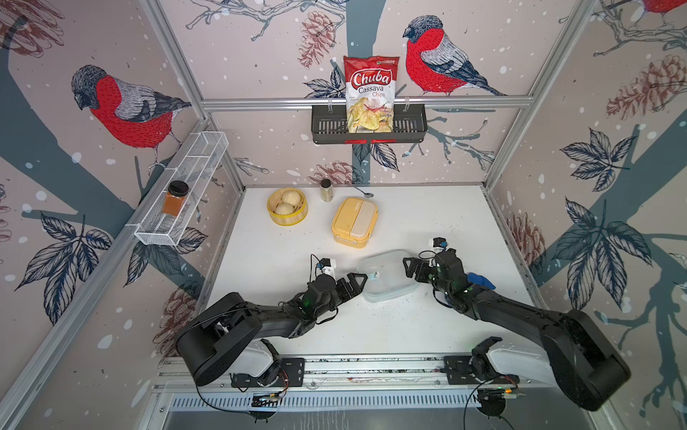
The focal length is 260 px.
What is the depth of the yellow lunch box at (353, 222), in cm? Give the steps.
Edges: (333, 215), (373, 228)
True size: about 16.4 cm
Size in pixels = sqrt((373 - 333)^2 + (228 - 215)^2) = 42 px
Depth = focal length * true size / size in pixels = 260 * 16.4 / 42 = 101.5 cm
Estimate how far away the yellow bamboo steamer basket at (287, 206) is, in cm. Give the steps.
Edges: (287, 187), (287, 226)
True size: about 17.2 cm
Size in pixels = 226 - 187 = 39 px
Depth = focal length * true size / size in pixels = 260 * 17.2 / 39 = 114.7 cm
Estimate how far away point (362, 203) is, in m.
1.055
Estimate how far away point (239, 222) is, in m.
1.108
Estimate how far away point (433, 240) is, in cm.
81.9
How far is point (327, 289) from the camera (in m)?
0.671
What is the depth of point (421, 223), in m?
1.096
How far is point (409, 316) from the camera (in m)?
0.856
